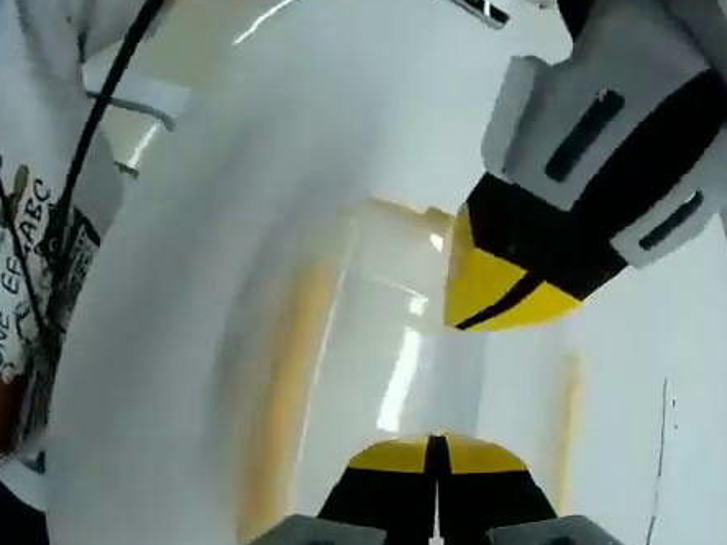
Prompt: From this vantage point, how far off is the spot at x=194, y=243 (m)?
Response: 0.184

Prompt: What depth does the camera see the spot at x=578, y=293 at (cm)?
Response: 10.0

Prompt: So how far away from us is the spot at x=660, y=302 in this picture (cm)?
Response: 32.1

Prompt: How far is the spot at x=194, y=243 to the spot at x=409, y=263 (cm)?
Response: 13.5

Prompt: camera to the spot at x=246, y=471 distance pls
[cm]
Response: 15.2

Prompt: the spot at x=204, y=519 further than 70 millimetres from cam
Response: Yes

